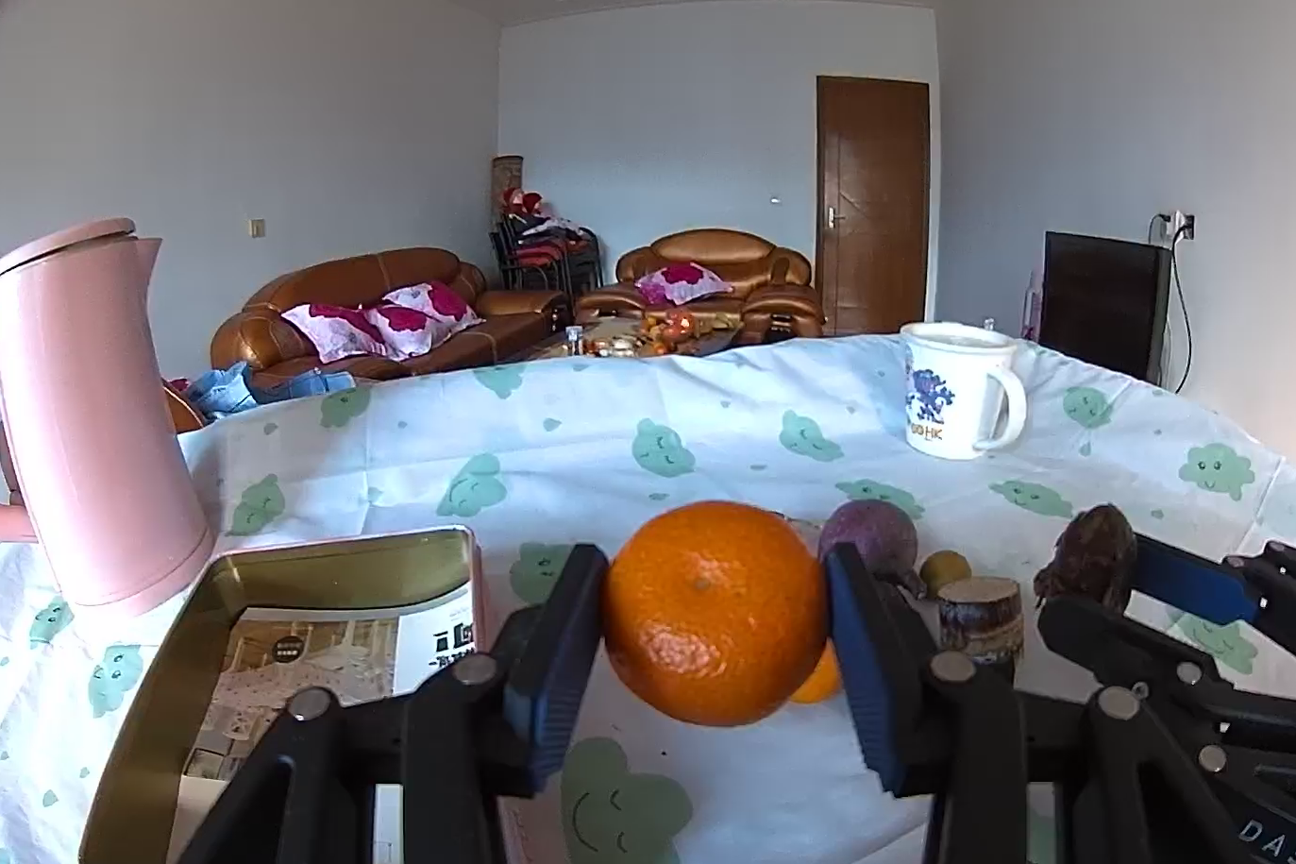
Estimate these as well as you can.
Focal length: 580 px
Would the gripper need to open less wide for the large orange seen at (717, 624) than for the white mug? yes
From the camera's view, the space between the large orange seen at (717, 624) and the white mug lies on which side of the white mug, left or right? left
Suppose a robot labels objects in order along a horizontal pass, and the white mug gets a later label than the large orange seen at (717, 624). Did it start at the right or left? left
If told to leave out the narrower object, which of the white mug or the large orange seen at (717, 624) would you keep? the white mug
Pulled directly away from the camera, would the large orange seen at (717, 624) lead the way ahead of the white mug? no
